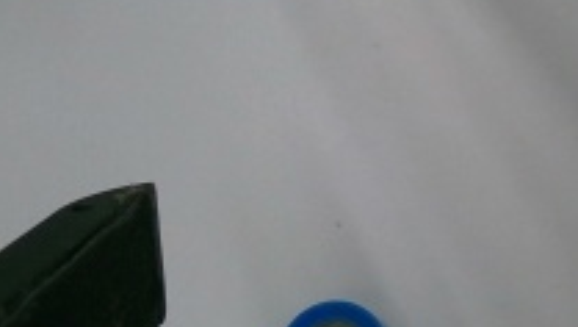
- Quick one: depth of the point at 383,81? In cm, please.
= 21.3
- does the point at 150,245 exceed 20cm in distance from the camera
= nope
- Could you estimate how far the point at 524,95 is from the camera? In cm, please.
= 19.9
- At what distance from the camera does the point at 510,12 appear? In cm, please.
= 22.0
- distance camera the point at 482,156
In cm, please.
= 18.9
